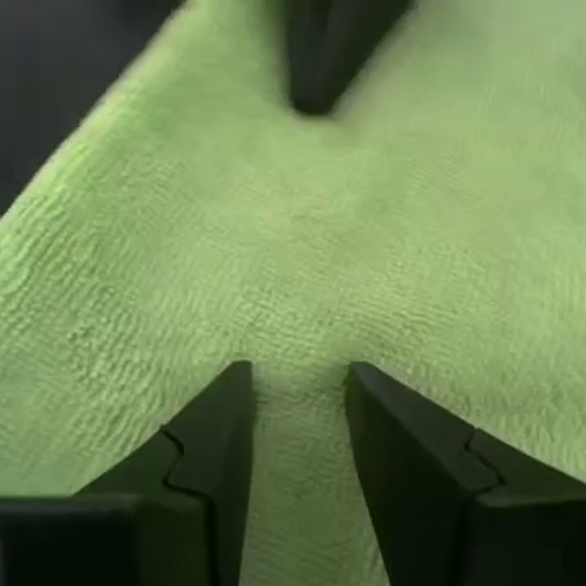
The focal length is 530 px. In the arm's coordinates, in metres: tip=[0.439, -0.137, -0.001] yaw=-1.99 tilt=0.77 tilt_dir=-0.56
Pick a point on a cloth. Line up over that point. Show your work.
Cloth: pixel (297, 383)
Spot straight below the gripper: (298, 393)
Gap right in the image ≈ 0.000 m
Gap up in the image ≈ 0.002 m
Image right, in the arm's axes = (cos(yaw), sin(yaw)) = (cos(-1.99), sin(-1.99)) = (-0.407, -0.913)
Image up, in the arm's axes = (-sin(yaw), cos(yaw)) = (0.913, -0.407)
Move = gap right × image right + gap up × image up = 0.000 × (-0.407, -0.913) + 0.002 × (0.913, -0.407) = (0.002, -0.001) m
Target = tip + move = (0.439, -0.137) + (0.002, -0.001) = (0.441, -0.138) m
Distance to move = √(0.002² + (-0.001)²) = 0.002 m
Lined up before the move (within 0.02 m)? 0.002 < 0.02, so yes
